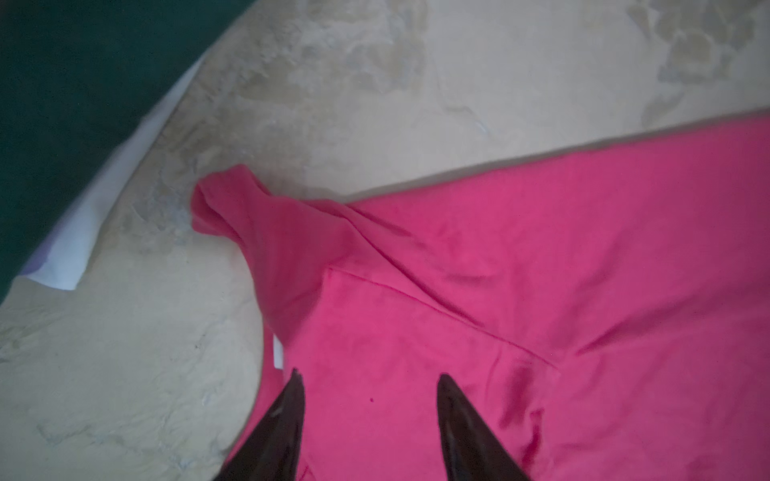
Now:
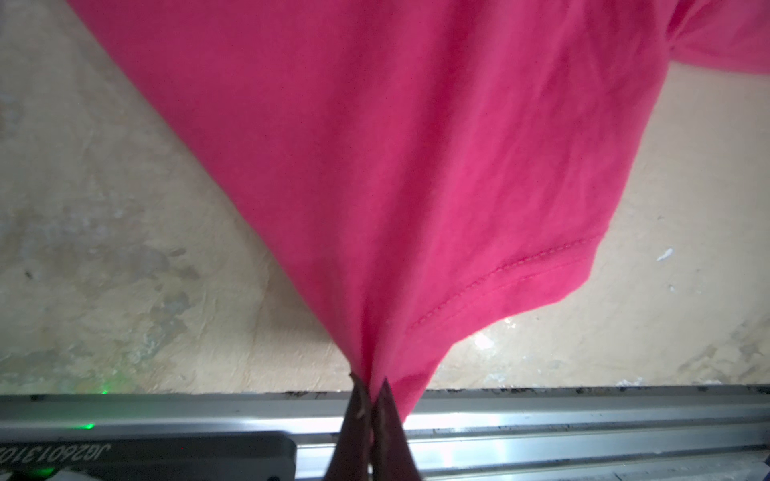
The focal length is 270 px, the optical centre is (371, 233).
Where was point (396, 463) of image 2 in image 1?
on the gripper
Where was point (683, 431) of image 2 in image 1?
out of view
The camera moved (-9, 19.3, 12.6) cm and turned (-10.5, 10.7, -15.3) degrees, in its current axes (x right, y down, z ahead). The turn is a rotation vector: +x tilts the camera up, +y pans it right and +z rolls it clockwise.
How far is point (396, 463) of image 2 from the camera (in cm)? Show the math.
Same point in image 1: it moves with the camera, so can't triangulate
Estimated depth ≈ 5.9 cm
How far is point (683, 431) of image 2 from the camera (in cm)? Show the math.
Same point in image 1: out of view, so can't triangulate
Estimated depth ≈ 19.8 cm
